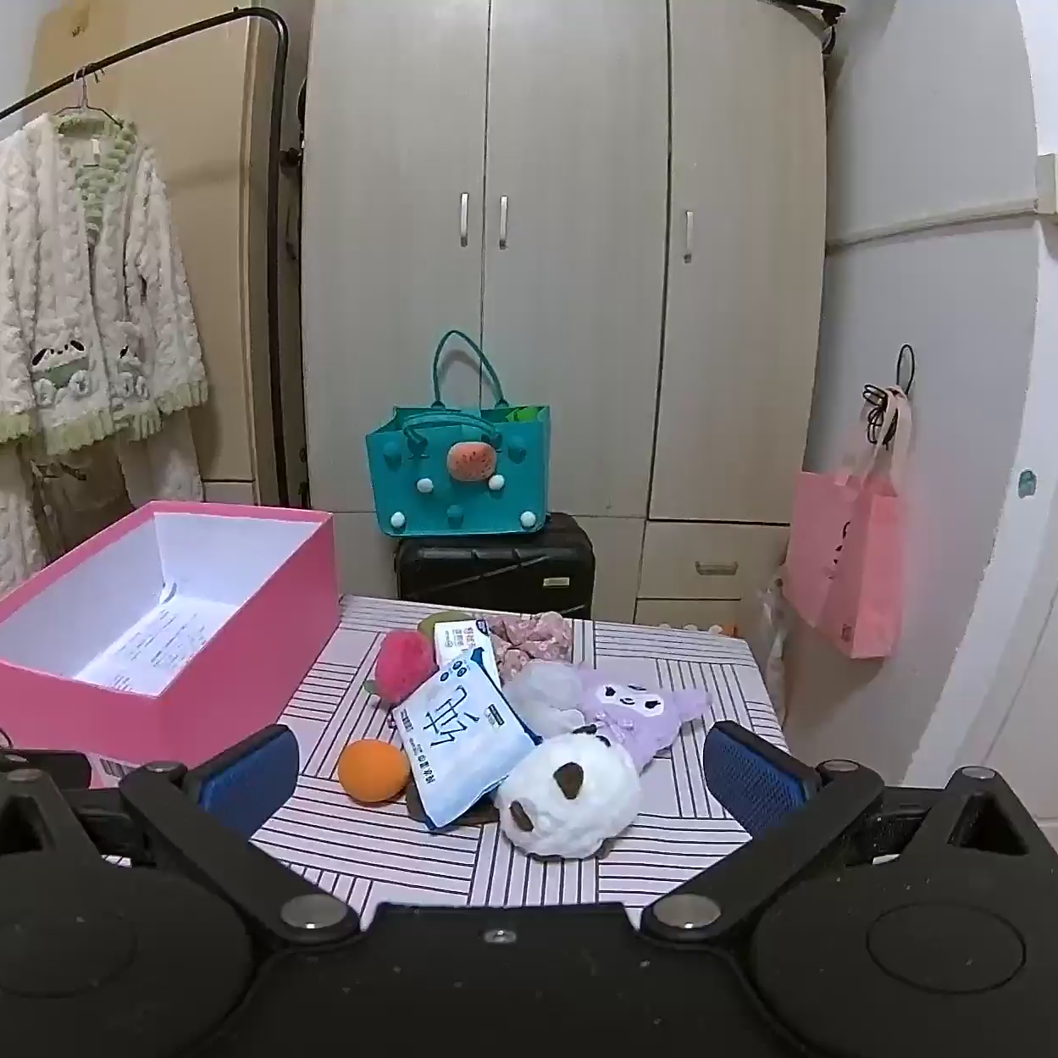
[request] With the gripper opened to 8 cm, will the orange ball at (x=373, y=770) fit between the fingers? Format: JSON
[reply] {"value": true}
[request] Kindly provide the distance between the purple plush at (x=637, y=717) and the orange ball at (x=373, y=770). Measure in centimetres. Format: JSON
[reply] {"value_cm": 17.4}
